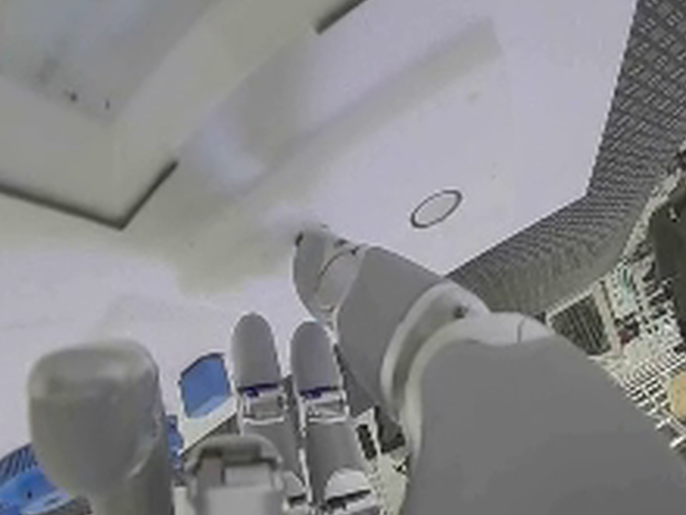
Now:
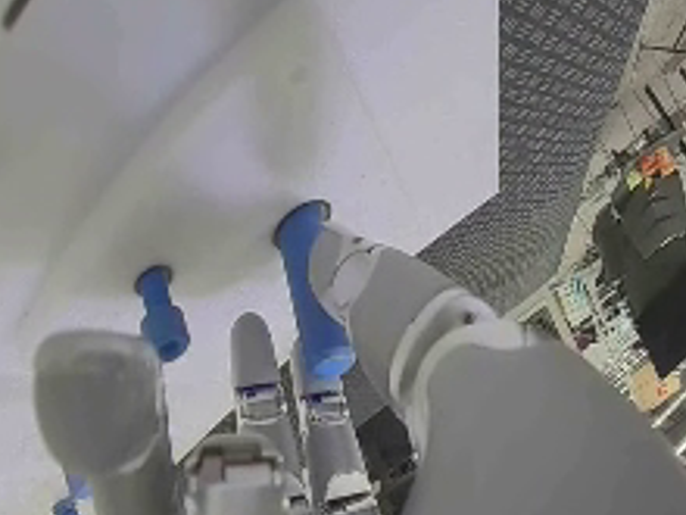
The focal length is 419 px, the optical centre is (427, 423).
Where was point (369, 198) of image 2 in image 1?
[489, 192]
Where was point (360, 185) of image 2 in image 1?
[487, 182]
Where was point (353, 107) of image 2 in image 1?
[500, 123]
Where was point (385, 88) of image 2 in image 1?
[526, 111]
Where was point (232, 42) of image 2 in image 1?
[433, 63]
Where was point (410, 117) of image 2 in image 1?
[537, 133]
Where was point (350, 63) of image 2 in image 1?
[508, 90]
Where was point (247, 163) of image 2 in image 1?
[412, 155]
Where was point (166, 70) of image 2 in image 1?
[380, 75]
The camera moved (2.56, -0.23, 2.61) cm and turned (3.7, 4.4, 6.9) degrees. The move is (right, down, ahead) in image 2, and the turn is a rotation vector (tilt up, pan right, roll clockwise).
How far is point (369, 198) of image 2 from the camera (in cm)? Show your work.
In image 1: (489, 192)
Lens distortion: too large to triangulate
Estimated depth ~ 14.6 cm
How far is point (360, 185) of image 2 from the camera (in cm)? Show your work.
In image 1: (487, 182)
Lens distortion: too large to triangulate
Estimated depth ~ 13.6 cm
